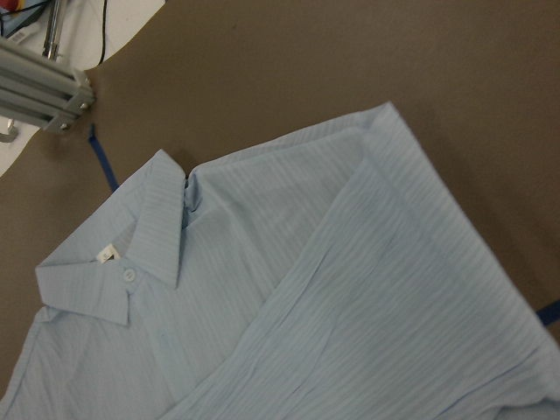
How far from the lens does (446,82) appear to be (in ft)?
0.932

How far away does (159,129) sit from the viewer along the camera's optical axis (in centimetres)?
38.8

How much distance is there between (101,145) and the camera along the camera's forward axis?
0.417 metres

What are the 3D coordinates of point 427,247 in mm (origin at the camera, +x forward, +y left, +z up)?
(275, -100, -26)

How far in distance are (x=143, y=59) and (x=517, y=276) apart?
37.6 cm

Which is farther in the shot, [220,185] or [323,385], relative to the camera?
[220,185]

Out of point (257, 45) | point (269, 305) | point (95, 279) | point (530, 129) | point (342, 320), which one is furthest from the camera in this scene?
point (95, 279)

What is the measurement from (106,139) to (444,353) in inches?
14.30

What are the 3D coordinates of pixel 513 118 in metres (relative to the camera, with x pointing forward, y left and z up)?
(0.264, -0.152, 0.059)

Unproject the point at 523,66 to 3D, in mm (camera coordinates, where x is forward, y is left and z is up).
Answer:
(265, -159, 93)

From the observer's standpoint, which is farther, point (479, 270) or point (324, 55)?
point (324, 55)

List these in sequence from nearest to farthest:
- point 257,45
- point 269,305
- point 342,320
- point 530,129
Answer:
point 530,129, point 342,320, point 269,305, point 257,45

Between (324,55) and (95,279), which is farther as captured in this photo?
(95,279)

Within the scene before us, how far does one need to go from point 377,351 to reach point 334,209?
0.347 feet

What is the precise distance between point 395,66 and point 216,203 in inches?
7.15

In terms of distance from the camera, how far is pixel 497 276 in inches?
9.92

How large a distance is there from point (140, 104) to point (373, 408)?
33.7cm

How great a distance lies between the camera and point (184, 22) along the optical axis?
0.388 meters

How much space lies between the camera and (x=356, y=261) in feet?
0.971

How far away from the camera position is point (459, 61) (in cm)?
28.2

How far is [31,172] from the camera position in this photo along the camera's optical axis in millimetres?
460

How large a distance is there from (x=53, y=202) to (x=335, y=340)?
338 mm

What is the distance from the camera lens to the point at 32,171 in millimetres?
459
